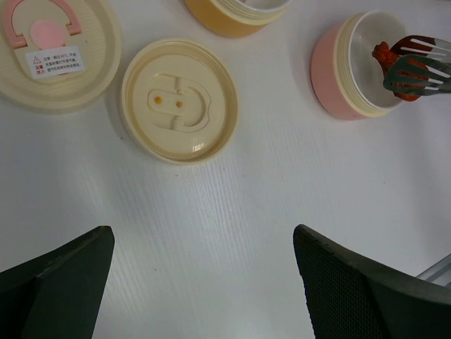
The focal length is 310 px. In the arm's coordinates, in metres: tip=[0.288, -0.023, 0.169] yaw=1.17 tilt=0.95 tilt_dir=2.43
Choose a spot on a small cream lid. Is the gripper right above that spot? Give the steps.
Small cream lid: pixel (179, 91)
Where the gripper would land: (138, 216)
Error right in the picture ≈ 0.038 m
Error up in the picture ≈ 0.117 m
Picture right, in the arm's axes = (cos(yaw), sin(yaw)) = (cos(1.17), sin(1.17)) = (0.390, 0.921)
Picture up, in the arm's axes = (-sin(yaw), cos(yaw)) = (-0.921, 0.390)
Move = error right * picture right + error up * picture up = 0.038 * (0.390, 0.921) + 0.117 * (-0.921, 0.390) = (-0.093, 0.081) m
New position = tip + move = (0.288, -0.023) + (-0.093, 0.081) = (0.195, 0.058) m
Length of the move = sqrt((-0.093)^2 + 0.081^2) = 0.123 m
Lined up (within 0.02 m)? 0.123 >= 0.02, so no
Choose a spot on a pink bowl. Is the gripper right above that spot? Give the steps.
Pink bowl: pixel (328, 92)
Where the gripper would land: (138, 216)
Error right in the picture ≈ 0.211 m
Error up in the picture ≈ 0.134 m
Picture right, in the arm's axes = (cos(yaw), sin(yaw)) = (cos(1.17), sin(1.17)) = (0.390, 0.921)
Picture up, in the arm's axes = (-sin(yaw), cos(yaw)) = (-0.921, 0.390)
Move = error right * picture right + error up * picture up = 0.211 * (0.390, 0.921) + 0.134 * (-0.921, 0.390) = (-0.041, 0.247) m
New position = tip + move = (0.288, -0.023) + (-0.041, 0.247) = (0.247, 0.224) m
Length of the move = sqrt((-0.041)^2 + 0.247^2) = 0.250 m
Lined up (within 0.02 m)? 0.250 >= 0.02, so no
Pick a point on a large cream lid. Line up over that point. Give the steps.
Large cream lid: pixel (0, 31)
Where the gripper would land: (138, 216)
Error right in the picture ≈ -0.107 m
Error up in the picture ≈ 0.142 m
Picture right, in the arm's axes = (cos(yaw), sin(yaw)) = (cos(1.17), sin(1.17)) = (0.390, 0.921)
Picture up, in the arm's axes = (-sin(yaw), cos(yaw)) = (-0.921, 0.390)
Move = error right * picture right + error up * picture up = -0.107 * (0.390, 0.921) + 0.142 * (-0.921, 0.390) = (-0.173, -0.043) m
New position = tip + move = (0.288, -0.023) + (-0.173, -0.043) = (0.115, -0.066) m
Length of the move = sqrt((-0.173)^2 + (-0.043)^2) = 0.178 m
Lined up before the move (within 0.02 m)? 0.178 >= 0.02, so no
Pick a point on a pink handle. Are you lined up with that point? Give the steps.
Pink handle: pixel (18, 42)
Where the gripper would land: (138, 216)
Error right in the picture ≈ -0.094 m
Error up in the picture ≈ 0.135 m
Picture right, in the arm's axes = (cos(yaw), sin(yaw)) = (cos(1.17), sin(1.17)) = (0.390, 0.921)
Picture up, in the arm's axes = (-sin(yaw), cos(yaw)) = (-0.921, 0.390)
Move = error right * picture right + error up * picture up = -0.094 * (0.390, 0.921) + 0.135 * (-0.921, 0.390) = (-0.161, -0.034) m
New position = tip + move = (0.288, -0.023) + (-0.161, -0.034) = (0.127, -0.057) m
Length of the move = sqrt((-0.161)^2 + (-0.034)^2) = 0.165 m
Lined up (within 0.02 m)? 0.165 >= 0.02, so no
